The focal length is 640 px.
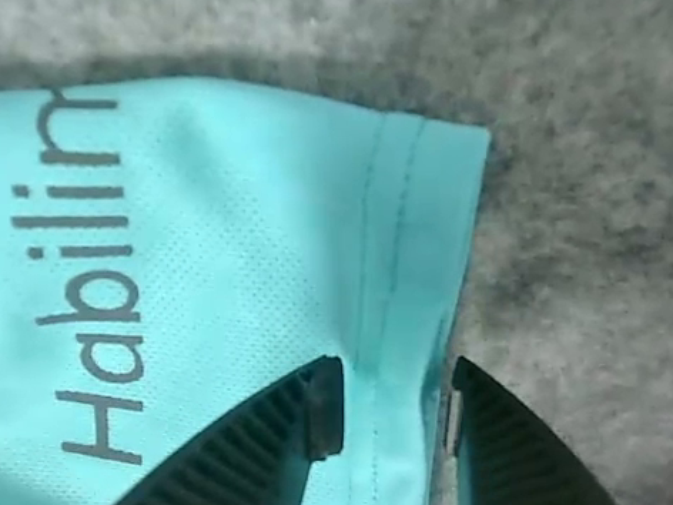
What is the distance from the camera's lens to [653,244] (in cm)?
11.7

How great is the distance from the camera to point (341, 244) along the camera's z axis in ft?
0.39

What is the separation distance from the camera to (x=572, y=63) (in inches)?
4.12

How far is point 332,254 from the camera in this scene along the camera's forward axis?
0.394 feet

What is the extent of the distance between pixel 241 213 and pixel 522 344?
6.2 cm

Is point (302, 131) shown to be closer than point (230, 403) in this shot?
Yes

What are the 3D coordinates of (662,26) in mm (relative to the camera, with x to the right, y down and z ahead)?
(52, -36, 101)

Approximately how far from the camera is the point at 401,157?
0.11 metres

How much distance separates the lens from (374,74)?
0.11 m

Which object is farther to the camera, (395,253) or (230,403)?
(230,403)

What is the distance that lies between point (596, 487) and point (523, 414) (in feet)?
0.07

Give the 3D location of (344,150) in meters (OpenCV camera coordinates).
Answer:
(0.001, -0.018, 0.113)

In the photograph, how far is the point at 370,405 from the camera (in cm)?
13.5

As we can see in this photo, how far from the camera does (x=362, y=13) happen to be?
0.10 m

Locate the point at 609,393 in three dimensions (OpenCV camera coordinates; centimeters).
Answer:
(5.8, 3.0, 13.3)

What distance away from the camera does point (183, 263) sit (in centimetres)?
12.4

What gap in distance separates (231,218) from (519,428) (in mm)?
62

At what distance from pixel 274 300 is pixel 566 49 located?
69 mm

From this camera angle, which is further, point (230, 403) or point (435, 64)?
point (230, 403)

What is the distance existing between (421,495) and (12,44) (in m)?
0.12

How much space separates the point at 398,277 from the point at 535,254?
0.03 m
